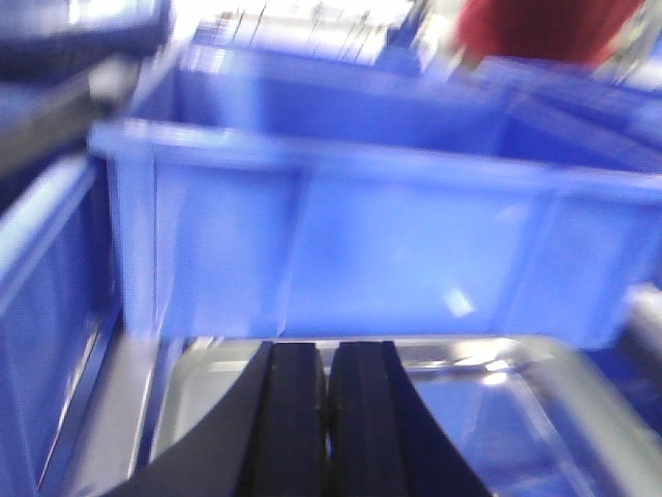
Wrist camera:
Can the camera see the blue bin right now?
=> yes
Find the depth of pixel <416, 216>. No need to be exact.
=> 0.39 m, roughly.
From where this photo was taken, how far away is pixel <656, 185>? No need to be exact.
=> Around 0.40 m.
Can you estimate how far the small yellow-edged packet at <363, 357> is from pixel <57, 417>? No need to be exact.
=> There isn't a small yellow-edged packet in this view.
